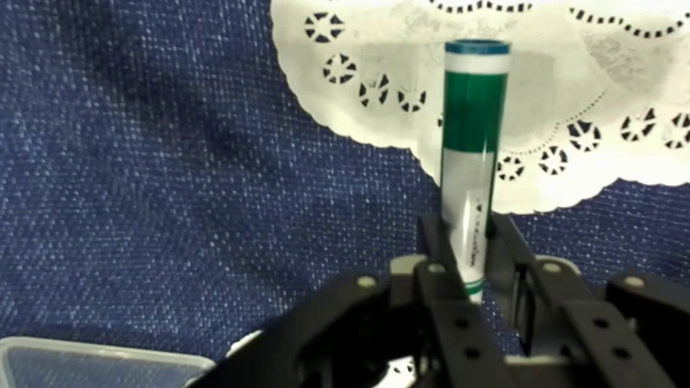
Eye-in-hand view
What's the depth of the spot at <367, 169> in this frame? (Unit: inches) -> 8.4
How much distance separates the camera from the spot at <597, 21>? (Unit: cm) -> 17.7
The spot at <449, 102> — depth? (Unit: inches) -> 5.9
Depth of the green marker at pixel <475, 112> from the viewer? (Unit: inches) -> 5.7
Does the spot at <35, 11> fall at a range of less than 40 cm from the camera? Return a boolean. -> true
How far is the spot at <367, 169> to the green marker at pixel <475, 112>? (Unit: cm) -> 7.6
